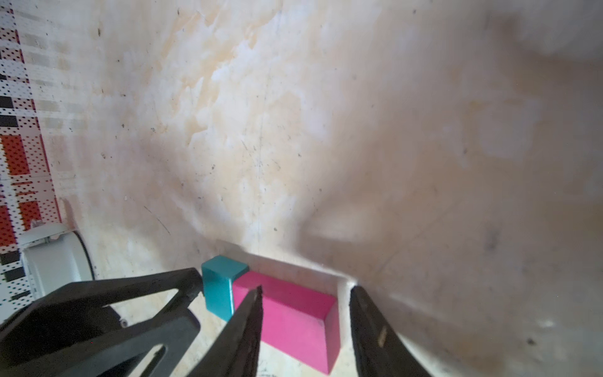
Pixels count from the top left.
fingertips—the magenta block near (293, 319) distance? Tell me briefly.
Measured at the fingertips, my distance to the magenta block near (293, 319) is 0.5 in.

